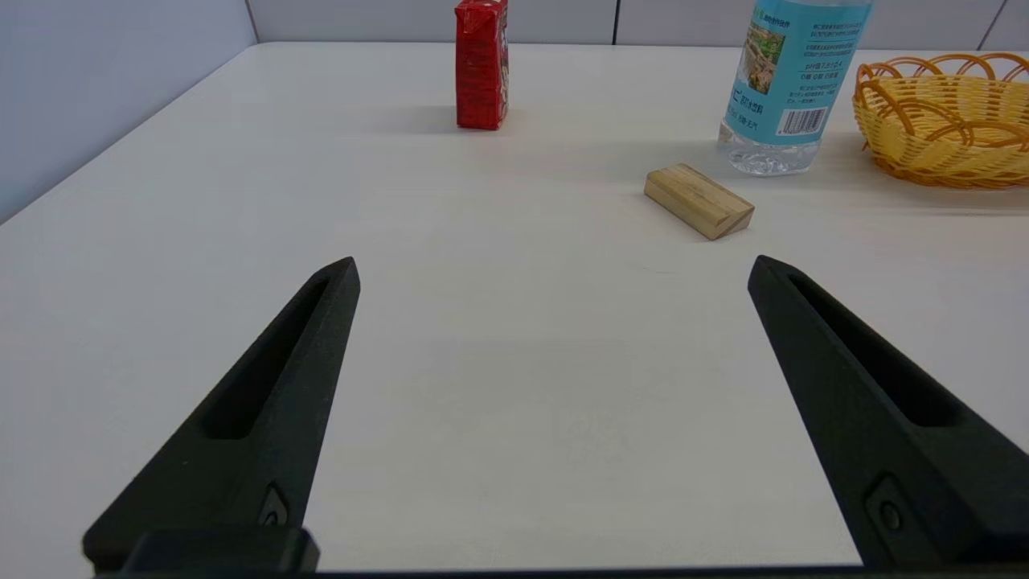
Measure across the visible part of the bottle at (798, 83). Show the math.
Physical size ≈ 6.3 cm
Opposite edges: (738, 66), (837, 95)
Apparent size = √((837 − 738)² + (95 − 66)²) = 103 px
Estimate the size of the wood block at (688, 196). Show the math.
Physical size ≈ 6.6 cm
Opposite edges: (649, 172), (742, 229)
Apparent size = √((742 − 649)² + (229 − 172)²) = 109 px
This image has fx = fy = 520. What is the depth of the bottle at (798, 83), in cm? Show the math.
Depth = focal length × physical size / apparent size = 520 × 6.3 / 103 = 31.8 cm
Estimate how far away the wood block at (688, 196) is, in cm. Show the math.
Depth = focal length × physical size / apparent size = 520 × 6.6 / 109 = 31.5 cm
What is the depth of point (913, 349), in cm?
23.5
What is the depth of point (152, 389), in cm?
21.4
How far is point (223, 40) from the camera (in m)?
0.53
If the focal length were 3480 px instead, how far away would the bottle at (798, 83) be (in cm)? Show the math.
Depth = focal length × physical size / apparent size = 3480 × 6.3 / 103 = 212.9 cm
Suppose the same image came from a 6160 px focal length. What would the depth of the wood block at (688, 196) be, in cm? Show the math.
Depth = focal length × physical size / apparent size = 6160 × 6.6 / 109 = 373.0 cm
